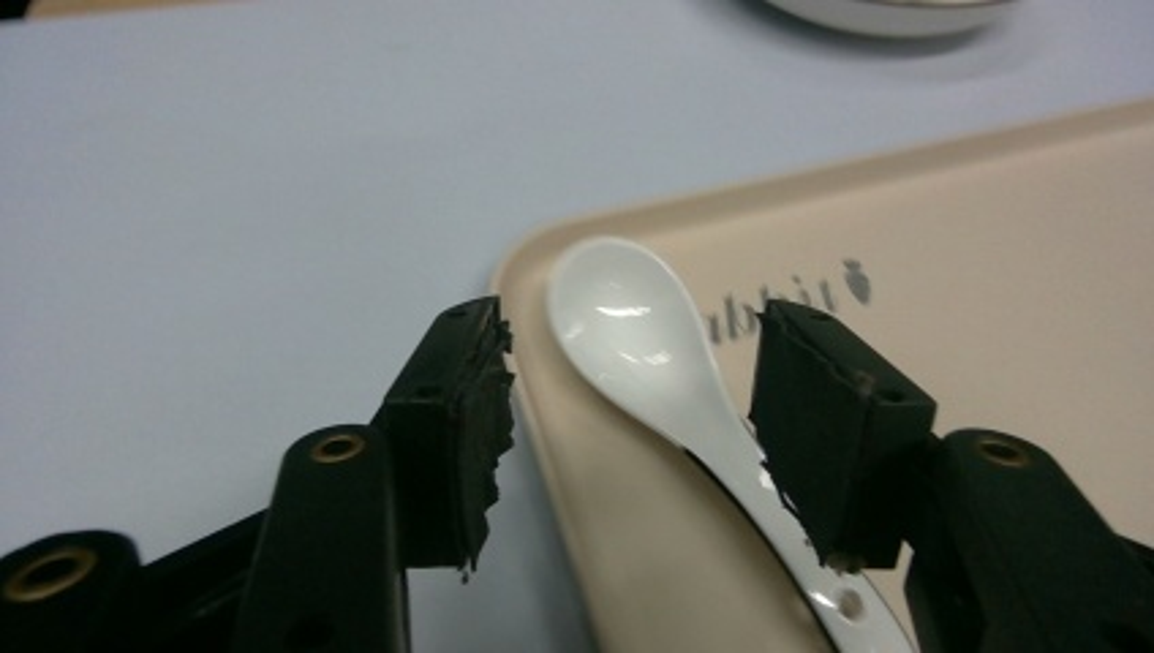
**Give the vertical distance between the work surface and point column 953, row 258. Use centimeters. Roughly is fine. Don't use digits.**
Zero centimetres.

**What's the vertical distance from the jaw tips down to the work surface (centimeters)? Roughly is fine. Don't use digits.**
Six centimetres.

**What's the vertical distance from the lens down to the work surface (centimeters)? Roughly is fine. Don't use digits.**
Fifteen centimetres.

